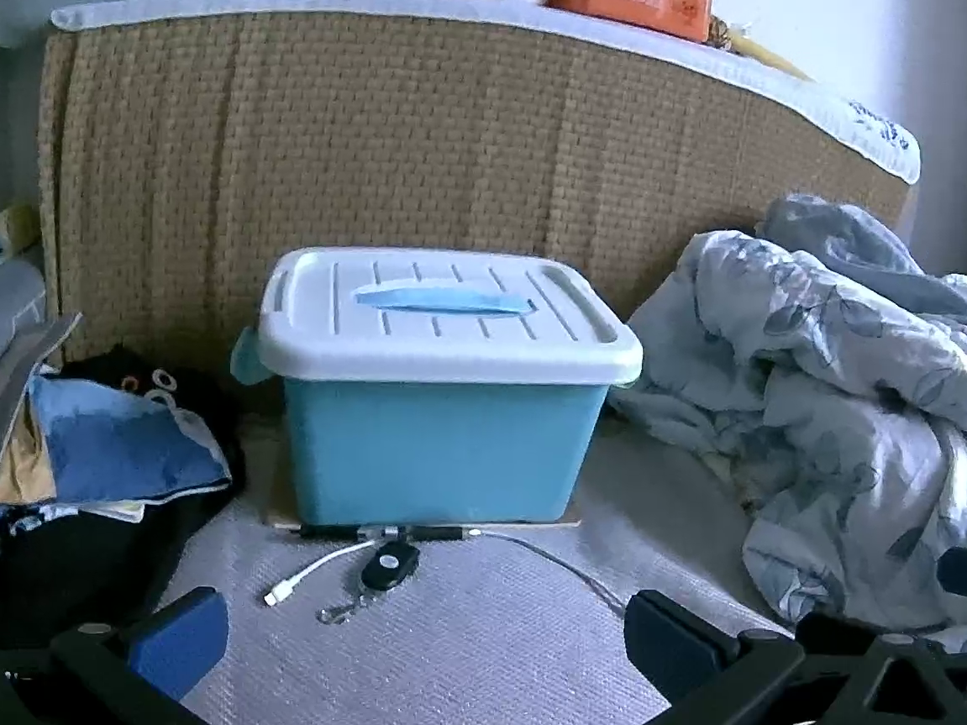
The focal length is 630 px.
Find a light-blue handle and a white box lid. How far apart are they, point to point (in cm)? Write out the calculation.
Light-blue handle: pixel (440, 297), depth ≈ 45.3 cm
White box lid: pixel (342, 312), depth ≈ 41.9 cm
Gap in the image plane ≈ 7.0 cm
Depth gap = 45.3 - 41.9 = 3.4 cm
Distance = sqrt(gap in the image plane^2 + depth gap^2) = sqrt(7.0^2 + 3.4^2) = 7.8 cm
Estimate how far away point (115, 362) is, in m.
0.511
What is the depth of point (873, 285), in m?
0.446
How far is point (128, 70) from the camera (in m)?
0.471
